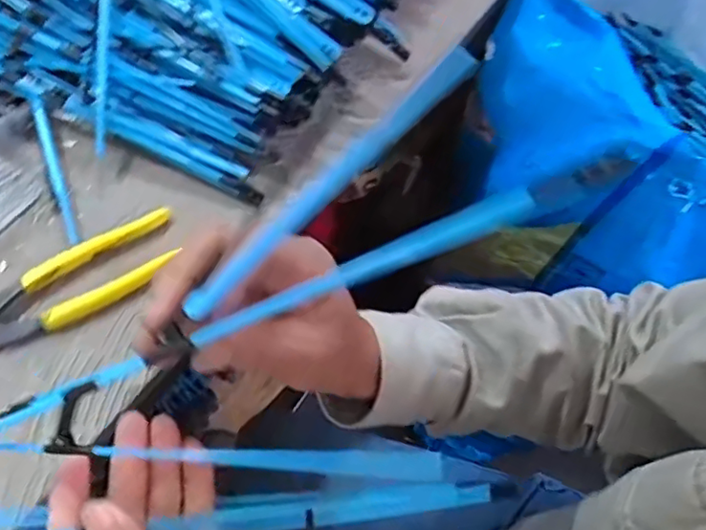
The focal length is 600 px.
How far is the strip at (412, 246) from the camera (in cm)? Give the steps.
Endpoints: (194, 332), (633, 161)
Physical size ≈ 17.3 cm
Size in the image = √((633 - 194)² + (332 - 161)²) = 471 px
Distance from the camera = focal length · physical size / size in the image = 600 · 17.3 / 471 = 22.0 cm
